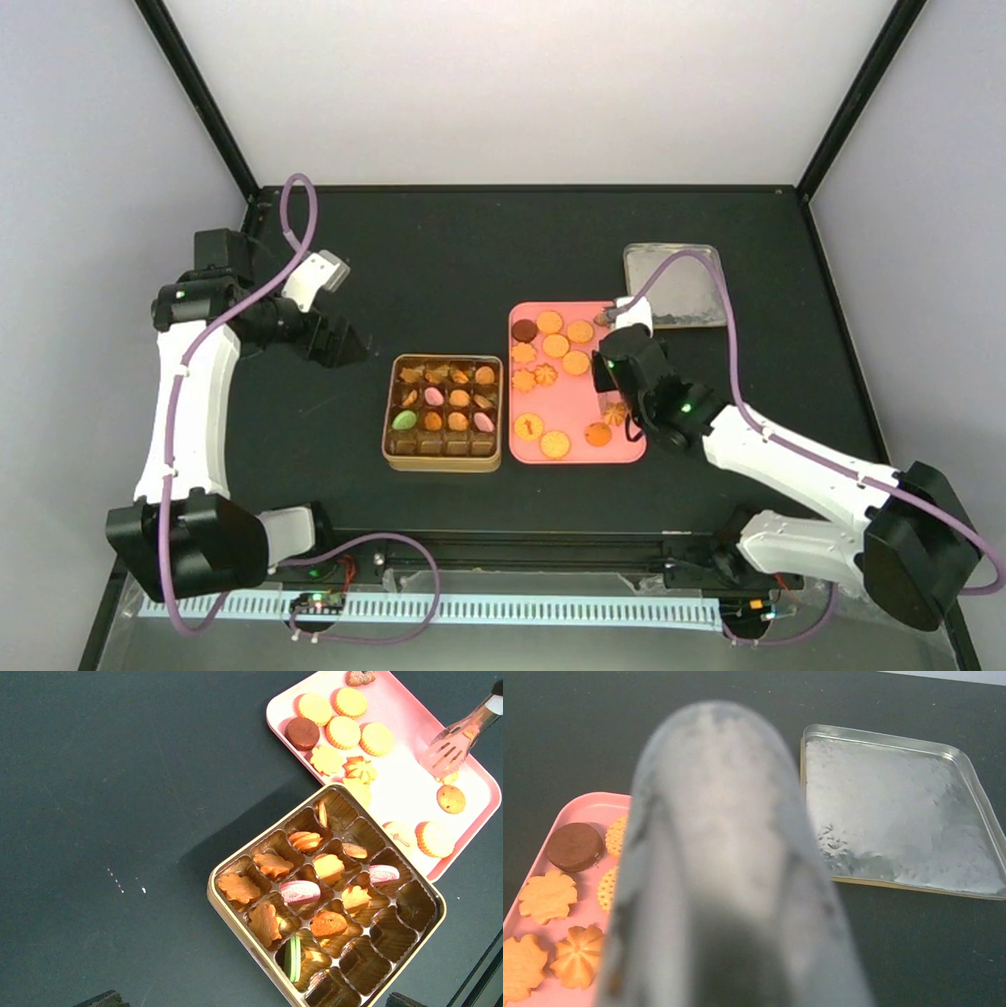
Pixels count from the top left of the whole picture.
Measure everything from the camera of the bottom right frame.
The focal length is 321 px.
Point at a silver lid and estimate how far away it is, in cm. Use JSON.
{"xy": [910, 807], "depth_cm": 31.4}
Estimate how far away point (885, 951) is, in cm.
24.3
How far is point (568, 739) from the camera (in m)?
0.361
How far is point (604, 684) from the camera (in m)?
0.421
